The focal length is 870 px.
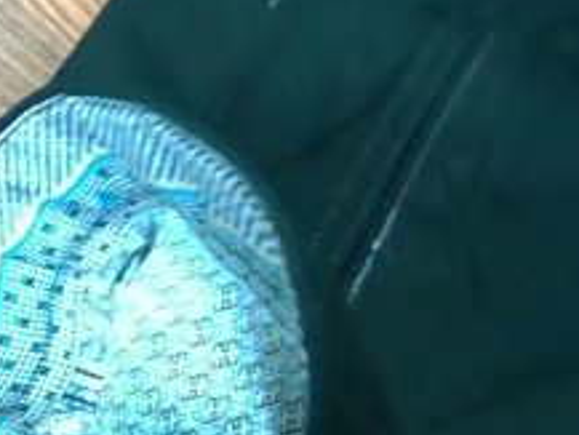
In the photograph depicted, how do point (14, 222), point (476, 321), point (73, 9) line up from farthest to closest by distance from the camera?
point (476, 321), point (73, 9), point (14, 222)

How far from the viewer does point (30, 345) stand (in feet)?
0.627

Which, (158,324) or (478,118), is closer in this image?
(158,324)

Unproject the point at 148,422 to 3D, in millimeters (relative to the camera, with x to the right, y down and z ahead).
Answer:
(-33, 48, 196)

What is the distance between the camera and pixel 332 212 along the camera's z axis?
0.235 metres

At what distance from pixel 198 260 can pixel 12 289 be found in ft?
0.140

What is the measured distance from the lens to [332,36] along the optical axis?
242 mm

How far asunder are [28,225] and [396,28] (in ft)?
0.383

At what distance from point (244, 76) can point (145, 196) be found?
51 millimetres

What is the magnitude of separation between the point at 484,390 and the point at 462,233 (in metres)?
0.045

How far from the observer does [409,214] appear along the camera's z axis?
9.56 inches

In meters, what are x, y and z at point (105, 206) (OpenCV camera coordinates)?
(-0.042, -0.002, 0.196)

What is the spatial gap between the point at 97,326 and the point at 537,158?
5.41 inches

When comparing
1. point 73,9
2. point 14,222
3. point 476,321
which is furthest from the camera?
point 476,321

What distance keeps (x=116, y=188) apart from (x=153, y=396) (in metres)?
0.048

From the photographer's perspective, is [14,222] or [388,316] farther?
[388,316]

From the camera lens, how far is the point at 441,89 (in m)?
0.249

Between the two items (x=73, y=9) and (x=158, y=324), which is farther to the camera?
(x=73, y=9)

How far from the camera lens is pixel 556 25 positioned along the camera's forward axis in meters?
0.263

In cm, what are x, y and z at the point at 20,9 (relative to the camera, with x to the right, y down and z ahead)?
(-6.8, -5.2, 22.1)

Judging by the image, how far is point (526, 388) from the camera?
0.827 ft

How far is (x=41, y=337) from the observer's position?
0.629 feet

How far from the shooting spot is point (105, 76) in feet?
0.738
